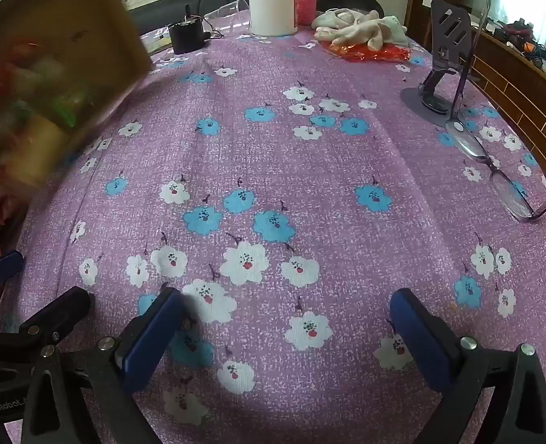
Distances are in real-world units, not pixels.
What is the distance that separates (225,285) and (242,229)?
3.3 cm

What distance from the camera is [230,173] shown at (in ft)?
0.515

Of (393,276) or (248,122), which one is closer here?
(393,276)

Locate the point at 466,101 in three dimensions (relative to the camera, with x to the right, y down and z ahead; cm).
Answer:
(23.2, -14.6, 20.2)

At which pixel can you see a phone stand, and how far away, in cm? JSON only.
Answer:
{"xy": [448, 57], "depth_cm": 14.9}

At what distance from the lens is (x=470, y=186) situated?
145mm

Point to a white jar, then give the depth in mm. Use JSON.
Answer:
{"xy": [273, 9], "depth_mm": 294}

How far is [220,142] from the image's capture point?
0.175m

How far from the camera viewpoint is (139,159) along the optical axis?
174mm

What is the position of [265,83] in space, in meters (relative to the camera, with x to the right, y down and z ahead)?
(-0.009, -0.142, 0.224)

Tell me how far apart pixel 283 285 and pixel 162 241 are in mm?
74

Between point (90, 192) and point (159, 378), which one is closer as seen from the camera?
point (159, 378)

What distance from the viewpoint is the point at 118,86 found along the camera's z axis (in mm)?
223

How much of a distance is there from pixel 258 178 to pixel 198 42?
0.343m

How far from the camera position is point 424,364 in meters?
0.065

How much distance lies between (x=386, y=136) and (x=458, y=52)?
13.4 centimetres

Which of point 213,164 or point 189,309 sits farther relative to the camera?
point 213,164

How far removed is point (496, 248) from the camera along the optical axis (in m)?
0.116

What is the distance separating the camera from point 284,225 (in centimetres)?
13.5
